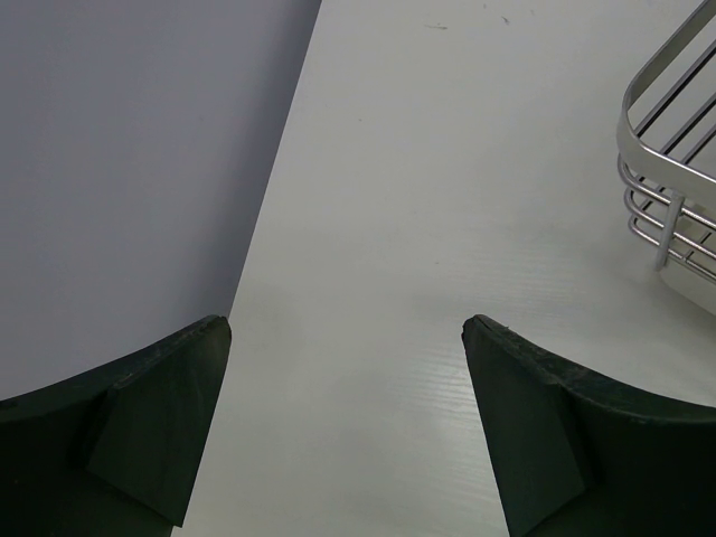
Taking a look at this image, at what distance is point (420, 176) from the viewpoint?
317 millimetres

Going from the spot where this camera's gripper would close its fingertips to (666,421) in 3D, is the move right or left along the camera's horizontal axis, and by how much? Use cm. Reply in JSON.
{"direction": "right", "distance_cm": 4.3}

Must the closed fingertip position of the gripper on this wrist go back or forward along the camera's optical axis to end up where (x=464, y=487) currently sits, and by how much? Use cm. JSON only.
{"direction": "forward", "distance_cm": 8.7}

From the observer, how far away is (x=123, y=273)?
0.293 m

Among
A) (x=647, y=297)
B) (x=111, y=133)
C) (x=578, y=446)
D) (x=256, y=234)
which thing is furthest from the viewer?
(x=256, y=234)

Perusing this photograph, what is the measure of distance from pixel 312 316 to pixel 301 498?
4.59 inches

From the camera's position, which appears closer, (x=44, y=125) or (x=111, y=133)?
(x=44, y=125)

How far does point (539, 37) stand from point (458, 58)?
0.060 meters

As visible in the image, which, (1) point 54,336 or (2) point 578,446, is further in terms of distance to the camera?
(1) point 54,336

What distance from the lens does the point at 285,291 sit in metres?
0.326

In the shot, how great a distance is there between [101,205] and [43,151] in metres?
0.043

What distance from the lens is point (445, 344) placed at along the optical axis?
0.878ft

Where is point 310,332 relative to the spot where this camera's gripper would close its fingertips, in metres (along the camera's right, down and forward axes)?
(-0.030, 0.024, 0.156)

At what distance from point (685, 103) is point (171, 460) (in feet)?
1.062

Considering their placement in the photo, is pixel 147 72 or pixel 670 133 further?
pixel 147 72

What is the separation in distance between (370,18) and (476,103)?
6.01 inches

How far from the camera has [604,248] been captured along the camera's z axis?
25.2 centimetres

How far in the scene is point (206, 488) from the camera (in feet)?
0.966

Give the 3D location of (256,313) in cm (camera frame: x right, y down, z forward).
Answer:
(-7.9, 2.9, 32.9)

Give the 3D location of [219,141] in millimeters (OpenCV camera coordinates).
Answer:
(-117, -111, 362)

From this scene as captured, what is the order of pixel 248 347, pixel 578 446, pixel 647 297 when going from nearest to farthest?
pixel 578 446
pixel 647 297
pixel 248 347

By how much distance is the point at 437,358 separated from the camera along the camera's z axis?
26.6 centimetres

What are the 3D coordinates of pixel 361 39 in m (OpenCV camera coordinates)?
(0.001, -0.212, 0.392)

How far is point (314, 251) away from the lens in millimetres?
329

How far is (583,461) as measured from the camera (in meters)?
0.071

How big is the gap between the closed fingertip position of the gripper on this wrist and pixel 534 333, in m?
0.147

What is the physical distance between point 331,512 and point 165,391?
0.640 ft
